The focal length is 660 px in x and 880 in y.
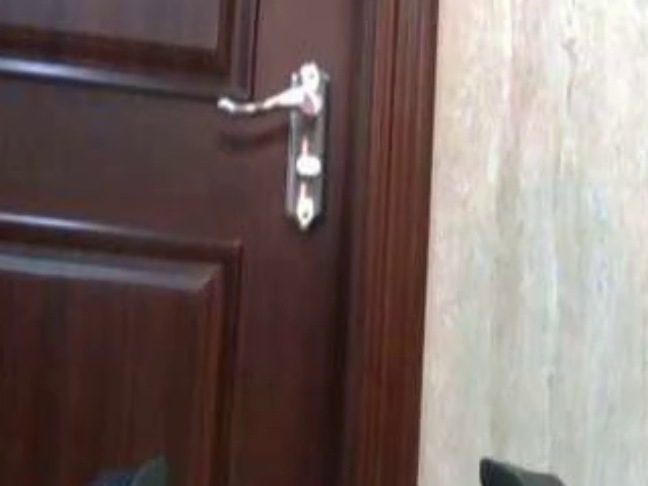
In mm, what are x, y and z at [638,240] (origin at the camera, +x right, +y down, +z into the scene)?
(326, -1, 699)

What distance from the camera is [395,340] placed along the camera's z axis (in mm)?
645

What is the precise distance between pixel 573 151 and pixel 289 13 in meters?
0.340

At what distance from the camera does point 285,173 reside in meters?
0.763

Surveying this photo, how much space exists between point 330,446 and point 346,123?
0.913 feet

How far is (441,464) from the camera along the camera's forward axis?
0.659 metres

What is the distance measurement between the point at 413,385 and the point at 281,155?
257mm

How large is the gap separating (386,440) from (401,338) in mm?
75

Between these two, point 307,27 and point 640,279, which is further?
point 307,27

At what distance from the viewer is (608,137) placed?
70.6 cm

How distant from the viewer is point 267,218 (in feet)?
2.483

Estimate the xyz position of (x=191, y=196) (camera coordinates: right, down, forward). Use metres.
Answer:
(-0.152, -0.040, 0.749)

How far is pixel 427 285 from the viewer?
0.673 metres

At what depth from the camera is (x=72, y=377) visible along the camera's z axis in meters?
0.716

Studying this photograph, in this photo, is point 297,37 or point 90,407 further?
point 297,37

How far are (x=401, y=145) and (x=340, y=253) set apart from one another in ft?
0.455

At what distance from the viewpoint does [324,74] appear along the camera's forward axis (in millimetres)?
778

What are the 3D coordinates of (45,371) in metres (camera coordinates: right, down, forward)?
(-0.310, 0.107, 0.713)

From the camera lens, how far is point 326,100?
773mm

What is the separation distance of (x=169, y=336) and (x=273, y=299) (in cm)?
12.1

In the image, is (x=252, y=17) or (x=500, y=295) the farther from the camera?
(x=252, y=17)
